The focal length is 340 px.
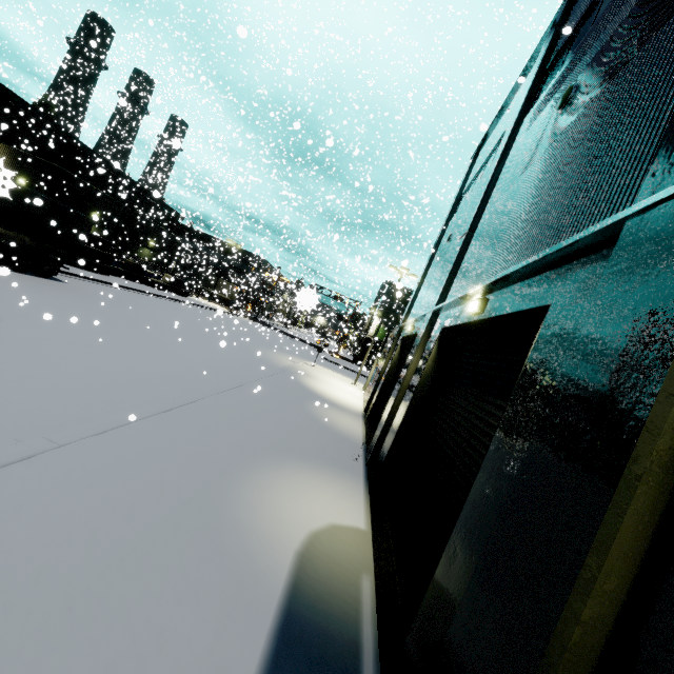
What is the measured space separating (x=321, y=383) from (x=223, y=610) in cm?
1729

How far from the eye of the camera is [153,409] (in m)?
7.38

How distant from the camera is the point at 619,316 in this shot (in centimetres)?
228

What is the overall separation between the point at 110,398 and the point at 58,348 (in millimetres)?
3220

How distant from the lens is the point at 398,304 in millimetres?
60469

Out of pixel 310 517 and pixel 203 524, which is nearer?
pixel 203 524

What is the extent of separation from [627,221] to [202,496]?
6.06 m

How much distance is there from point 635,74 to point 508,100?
12440 millimetres

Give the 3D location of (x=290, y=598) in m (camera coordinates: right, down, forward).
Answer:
(-0.56, 3.12, 4.02)

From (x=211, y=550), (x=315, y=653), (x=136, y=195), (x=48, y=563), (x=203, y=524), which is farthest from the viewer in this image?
(x=136, y=195)

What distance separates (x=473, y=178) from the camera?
15766mm

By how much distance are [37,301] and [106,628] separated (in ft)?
47.4

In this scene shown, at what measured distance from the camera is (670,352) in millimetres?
1799

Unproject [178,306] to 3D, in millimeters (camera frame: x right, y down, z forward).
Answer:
(-14594, -2764, 31031)

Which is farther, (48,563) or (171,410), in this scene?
(171,410)

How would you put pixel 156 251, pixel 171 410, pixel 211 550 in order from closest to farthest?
1. pixel 211 550
2. pixel 171 410
3. pixel 156 251

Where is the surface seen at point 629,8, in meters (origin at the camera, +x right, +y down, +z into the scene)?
(4.50, -5.05, 5.18)

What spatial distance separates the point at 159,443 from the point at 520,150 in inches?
414

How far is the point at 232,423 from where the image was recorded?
28.1 feet

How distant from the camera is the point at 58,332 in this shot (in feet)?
34.9

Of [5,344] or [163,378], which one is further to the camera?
[163,378]

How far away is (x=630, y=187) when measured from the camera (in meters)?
3.17

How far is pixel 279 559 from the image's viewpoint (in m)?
4.58
